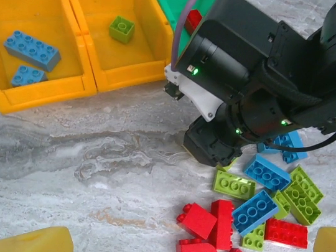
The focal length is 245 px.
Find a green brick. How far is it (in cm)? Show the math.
Location: (121, 28)
Edge pixels: (110, 24), (132, 35)
Apparent size = sqrt((132 - 110)^2 + (35 - 24)^2) = 25 px
Real size ≈ 3.8 cm
Distance = focal length * real size / apparent size = 245 * 3.8 / 25 = 37.2 cm
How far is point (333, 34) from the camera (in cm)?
14.9
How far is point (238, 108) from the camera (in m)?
0.24
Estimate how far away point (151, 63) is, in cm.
35.9
